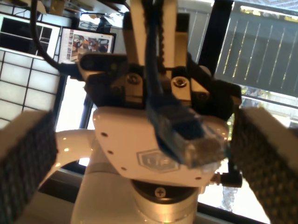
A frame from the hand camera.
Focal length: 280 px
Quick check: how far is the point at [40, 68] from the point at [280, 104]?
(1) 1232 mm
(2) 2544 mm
(2) 2544 mm
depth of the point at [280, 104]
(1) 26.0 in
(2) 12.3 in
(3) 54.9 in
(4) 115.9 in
(4) 115.9 in
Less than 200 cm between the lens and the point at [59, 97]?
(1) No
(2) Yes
(1) No
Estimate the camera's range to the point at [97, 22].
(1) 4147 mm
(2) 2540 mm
(2) 2540 mm
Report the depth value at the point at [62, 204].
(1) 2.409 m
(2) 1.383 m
(1) 2.409 m
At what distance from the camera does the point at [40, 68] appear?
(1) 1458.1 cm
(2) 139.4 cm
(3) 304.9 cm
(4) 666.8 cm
(3) 304.9 cm
